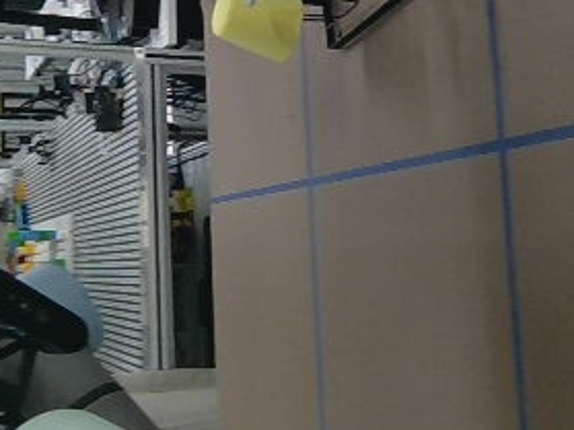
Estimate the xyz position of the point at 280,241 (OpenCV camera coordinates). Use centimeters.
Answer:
(-0.8, 3.2, 118.7)

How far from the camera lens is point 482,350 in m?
0.83

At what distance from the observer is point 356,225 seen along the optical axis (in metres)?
1.01

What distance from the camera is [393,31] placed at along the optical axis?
0.95 m

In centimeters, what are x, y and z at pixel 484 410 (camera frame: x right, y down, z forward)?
(16.3, 16.2, 83.1)

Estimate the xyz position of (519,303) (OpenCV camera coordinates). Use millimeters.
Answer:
(183, 69, 784)

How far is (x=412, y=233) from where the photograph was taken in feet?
3.00

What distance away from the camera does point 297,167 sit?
1.16 m

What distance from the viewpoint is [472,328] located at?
839 mm

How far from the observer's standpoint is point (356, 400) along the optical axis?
1.02 meters

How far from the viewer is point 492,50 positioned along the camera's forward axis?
0.81 meters

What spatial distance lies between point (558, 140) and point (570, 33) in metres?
0.08

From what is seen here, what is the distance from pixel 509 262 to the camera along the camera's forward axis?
2.598 feet

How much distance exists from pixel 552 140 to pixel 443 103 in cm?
16.3
